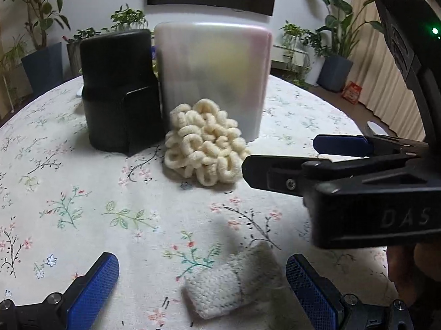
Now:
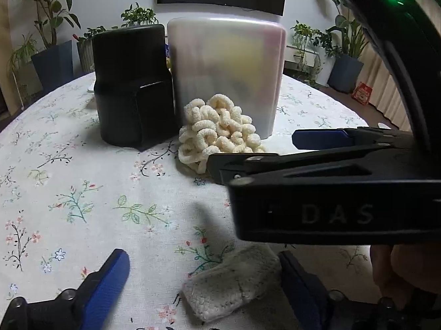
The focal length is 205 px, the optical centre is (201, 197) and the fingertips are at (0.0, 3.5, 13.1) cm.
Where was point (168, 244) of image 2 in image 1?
[156, 248]
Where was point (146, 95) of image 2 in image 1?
[133, 101]
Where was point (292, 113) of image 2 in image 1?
[279, 114]
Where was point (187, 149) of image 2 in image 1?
[173, 154]
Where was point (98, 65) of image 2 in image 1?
[86, 71]
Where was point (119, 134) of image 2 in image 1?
[106, 140]
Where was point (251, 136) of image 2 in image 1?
[236, 140]
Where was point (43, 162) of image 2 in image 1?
[33, 168]
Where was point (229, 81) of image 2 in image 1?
[215, 85]
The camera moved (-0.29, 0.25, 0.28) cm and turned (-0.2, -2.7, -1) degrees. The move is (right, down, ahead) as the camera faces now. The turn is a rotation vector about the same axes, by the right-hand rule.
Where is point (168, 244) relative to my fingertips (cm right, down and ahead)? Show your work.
Match in image 1: (156, 248)
Lens distortion: small
Without the rotation = (156, 248) rotated by (0.2, 2.7, 1) degrees = (165, 246)
Parallax in x = 165 - 168 = -3 px, too small to triangulate
Depth by eye ≈ 12.6 cm
Right of the camera = (x - centre x) × depth / focal length = (168 - 201) × 12.6 / 205 = -2.0 cm
Down from the camera = (y - centre y) × depth / focal length = (244 - 197) × 12.6 / 205 = 2.9 cm
Offset = (right, down, depth) - fingertips = (-2.0, 2.9, 12.6) - (0.0, 3.5, 13.1) = (-2.0, -0.6, -0.5) cm
Would the fingertips close on that exact spot? maybe
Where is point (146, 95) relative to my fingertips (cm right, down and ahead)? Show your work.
Match in image 1: (133, 101)
Lens distortion: too large to triangulate
Depth by eye ≈ 15.6 cm
Right of the camera ≈ -4.7 cm
Down from the camera ≈ -8.8 cm
Offset = (right, down, depth) - fingertips = (-4.7, -8.8, 15.6) - (0.0, 3.5, 13.1) = (-4.7, -12.3, 2.5) cm
Would the fingertips close on that exact spot? no
